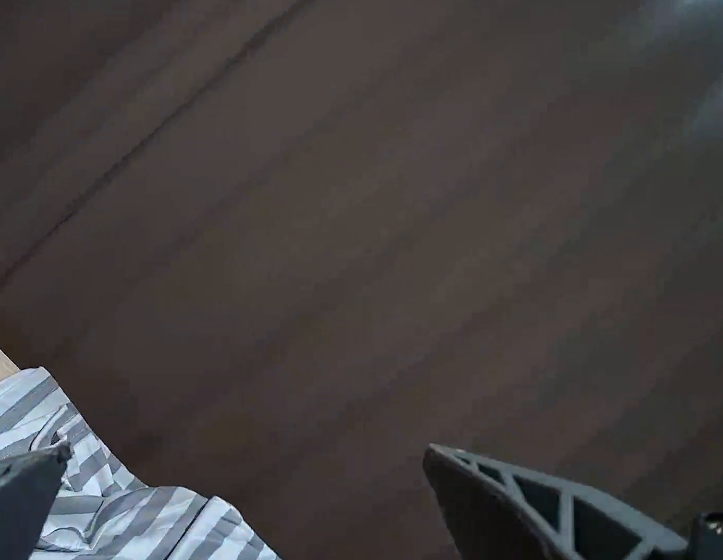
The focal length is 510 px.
3D distance between point [395, 50] and point [136, 86] - 0.45 meters
point [395, 50] camera distance - 0.91 meters
distance between point [256, 183] and point [644, 408] - 0.95 meters
point [136, 86] z-depth - 0.82 meters
